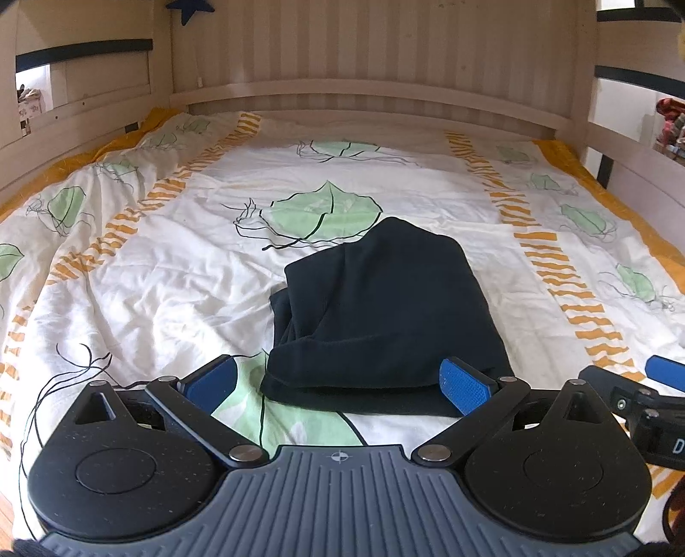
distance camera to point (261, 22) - 99.2 centimeters
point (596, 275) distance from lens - 44.2 centimeters
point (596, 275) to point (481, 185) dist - 40.0 centimeters
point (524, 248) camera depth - 51.0 centimeters
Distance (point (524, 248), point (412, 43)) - 105.2 centimeters
